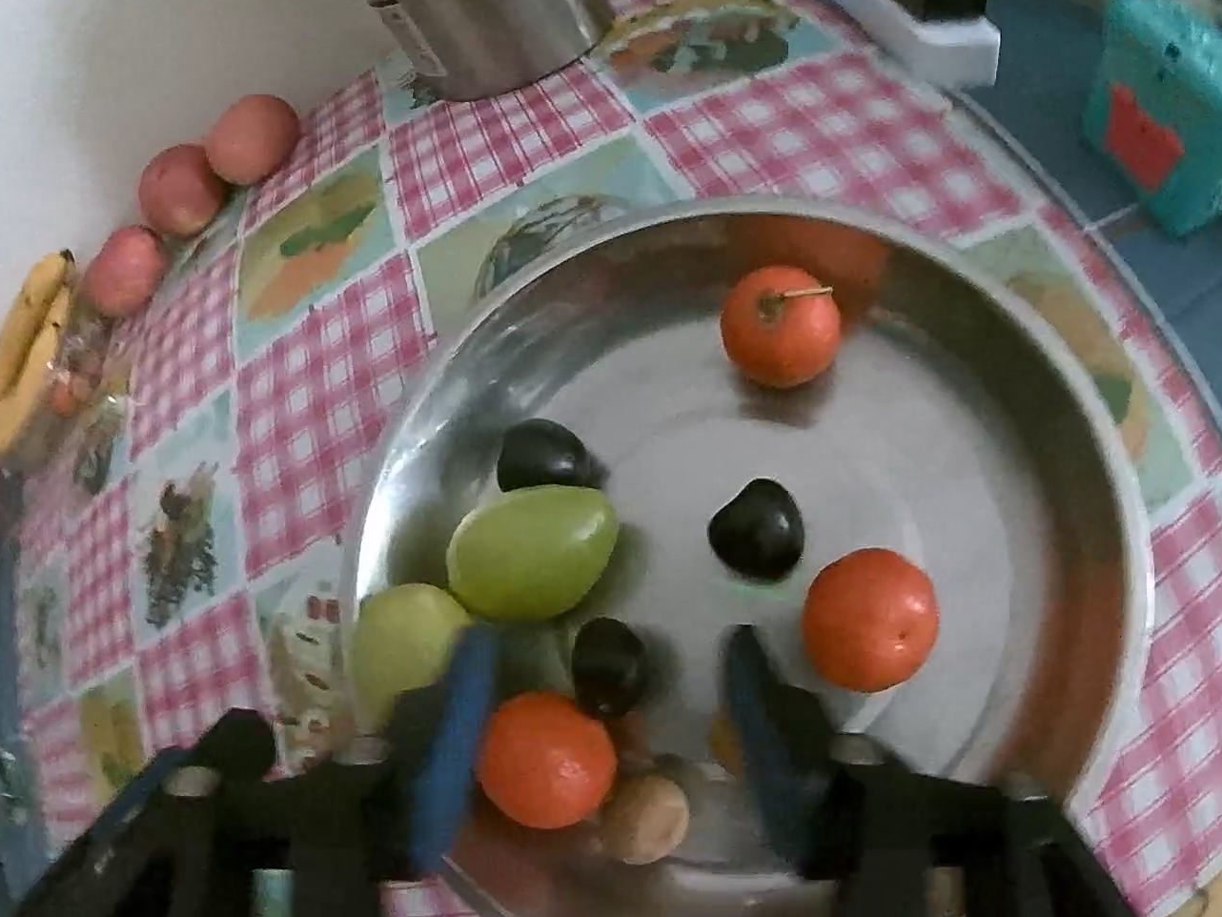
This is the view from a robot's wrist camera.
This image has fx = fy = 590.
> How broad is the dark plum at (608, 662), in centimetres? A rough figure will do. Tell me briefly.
The dark plum at (608, 662) is roughly 2 cm across.
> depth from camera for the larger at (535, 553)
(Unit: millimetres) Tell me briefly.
The depth of the larger at (535, 553) is 150 mm.
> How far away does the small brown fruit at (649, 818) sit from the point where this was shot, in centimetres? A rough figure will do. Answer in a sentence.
The z-distance from the camera to the small brown fruit at (649, 818) is 14 cm.
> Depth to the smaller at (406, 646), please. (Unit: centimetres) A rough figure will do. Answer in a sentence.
The distance between the lens and the smaller at (406, 646) is 14 cm.
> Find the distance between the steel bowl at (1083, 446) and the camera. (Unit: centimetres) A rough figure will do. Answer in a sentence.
The camera sees the steel bowl at (1083, 446) at a depth of 12 cm.
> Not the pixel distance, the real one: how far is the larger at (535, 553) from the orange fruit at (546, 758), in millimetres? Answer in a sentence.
The direct distance between the larger at (535, 553) and the orange fruit at (546, 758) works out to 53 mm.
